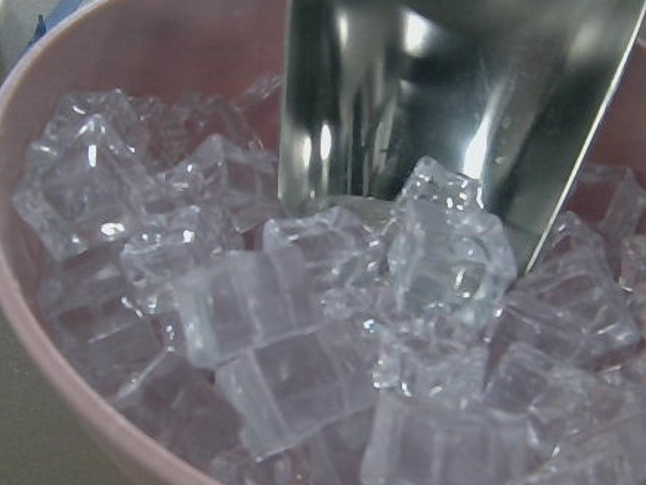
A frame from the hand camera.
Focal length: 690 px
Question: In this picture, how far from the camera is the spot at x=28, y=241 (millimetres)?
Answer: Around 154 mm.

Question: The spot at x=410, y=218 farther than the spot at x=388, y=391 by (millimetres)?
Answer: Depth difference is 38 mm.

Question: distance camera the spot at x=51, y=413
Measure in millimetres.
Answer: Somewhere near 213 mm.

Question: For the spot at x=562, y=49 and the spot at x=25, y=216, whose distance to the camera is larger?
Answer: It would be the spot at x=562, y=49.

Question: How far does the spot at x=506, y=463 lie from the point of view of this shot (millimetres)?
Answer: I'd say 131 mm.

